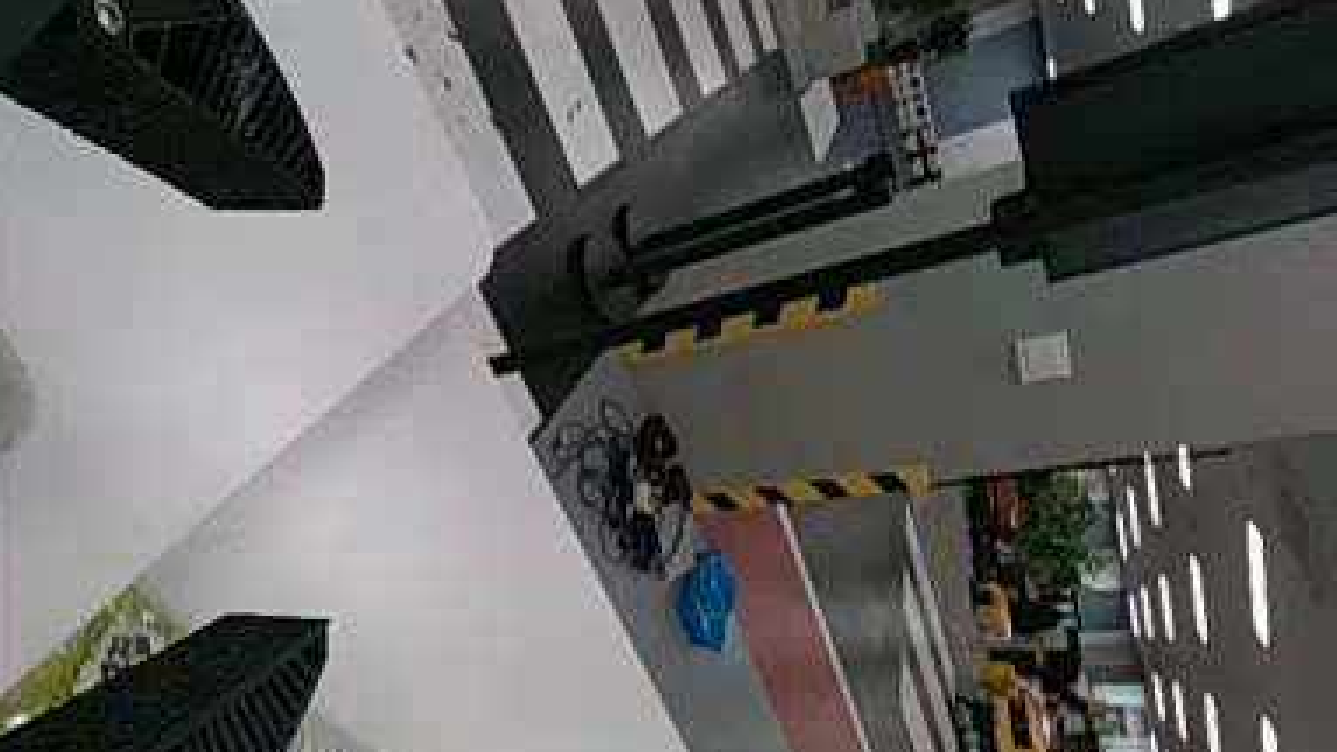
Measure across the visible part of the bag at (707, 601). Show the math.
Actual span: about 32.2 cm
Opposite edges: (707, 550), (707, 648)
Apparent span = 648 - 550 = 98 px
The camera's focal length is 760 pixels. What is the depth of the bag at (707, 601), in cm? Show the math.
Distance = focal length * actual span / apparent span = 760 * 32.2 / 98 = 249.7 cm
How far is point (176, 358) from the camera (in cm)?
35.3
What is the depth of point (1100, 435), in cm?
204.2
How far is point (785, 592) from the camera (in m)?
3.32
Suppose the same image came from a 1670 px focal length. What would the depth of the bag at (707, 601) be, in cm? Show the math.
Distance = focal length * actual span / apparent span = 1670 * 32.2 / 98 = 548.7 cm
